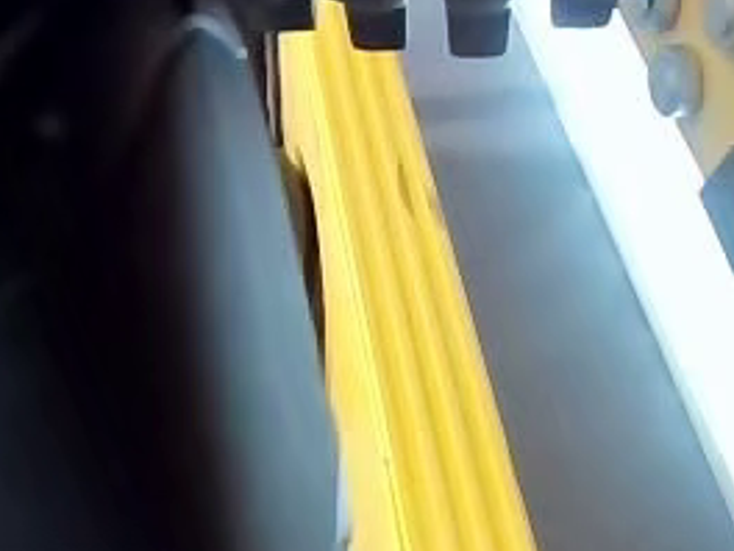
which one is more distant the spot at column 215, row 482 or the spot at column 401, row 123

The spot at column 401, row 123

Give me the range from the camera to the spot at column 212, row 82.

6.6 cm

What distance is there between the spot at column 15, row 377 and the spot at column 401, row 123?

32.9 cm

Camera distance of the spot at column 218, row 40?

6.9 cm

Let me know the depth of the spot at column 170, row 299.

6.1 cm

